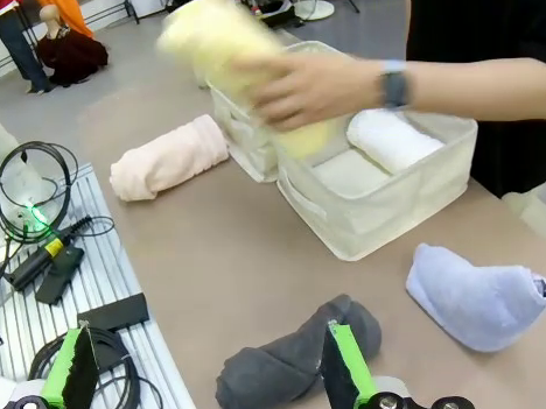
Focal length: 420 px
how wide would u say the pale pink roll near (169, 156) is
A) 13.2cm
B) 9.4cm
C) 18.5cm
B
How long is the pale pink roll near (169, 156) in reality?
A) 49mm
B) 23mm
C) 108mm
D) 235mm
D
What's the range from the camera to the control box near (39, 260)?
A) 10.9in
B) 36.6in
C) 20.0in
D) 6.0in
B
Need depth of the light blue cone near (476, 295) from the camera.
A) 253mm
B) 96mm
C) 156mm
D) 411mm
D
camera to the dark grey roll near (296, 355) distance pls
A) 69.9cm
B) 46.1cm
B
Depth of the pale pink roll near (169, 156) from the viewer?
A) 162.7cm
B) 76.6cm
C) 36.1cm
B
